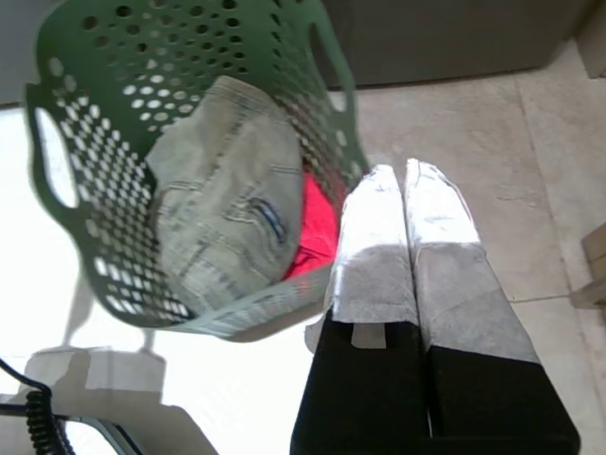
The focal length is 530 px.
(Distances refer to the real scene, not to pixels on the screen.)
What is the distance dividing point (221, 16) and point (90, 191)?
268 mm

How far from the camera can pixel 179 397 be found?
732 mm

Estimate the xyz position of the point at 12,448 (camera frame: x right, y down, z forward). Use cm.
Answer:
(-25.5, 19.5, 51.4)

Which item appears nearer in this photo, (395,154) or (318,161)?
(318,161)

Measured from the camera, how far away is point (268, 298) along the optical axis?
0.502m

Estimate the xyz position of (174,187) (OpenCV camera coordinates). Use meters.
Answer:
(-0.161, -0.053, 0.703)

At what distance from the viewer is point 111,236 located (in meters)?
0.568

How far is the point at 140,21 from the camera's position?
2.074 feet

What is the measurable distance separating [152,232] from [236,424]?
26.9cm

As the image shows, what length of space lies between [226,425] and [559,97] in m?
0.727

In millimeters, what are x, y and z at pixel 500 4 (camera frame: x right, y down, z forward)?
(271, -307, 701)

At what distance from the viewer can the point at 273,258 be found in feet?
2.171

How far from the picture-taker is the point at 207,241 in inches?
25.31

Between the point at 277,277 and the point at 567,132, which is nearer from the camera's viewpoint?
the point at 277,277

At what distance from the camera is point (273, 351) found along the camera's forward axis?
2.448 feet

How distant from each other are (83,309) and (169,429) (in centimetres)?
20.5

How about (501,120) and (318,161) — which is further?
(501,120)

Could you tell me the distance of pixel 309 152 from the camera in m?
0.727

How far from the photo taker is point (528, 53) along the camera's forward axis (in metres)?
0.817

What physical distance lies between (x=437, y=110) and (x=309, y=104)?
1.058 feet

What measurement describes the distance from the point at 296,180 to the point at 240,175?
0.071 m
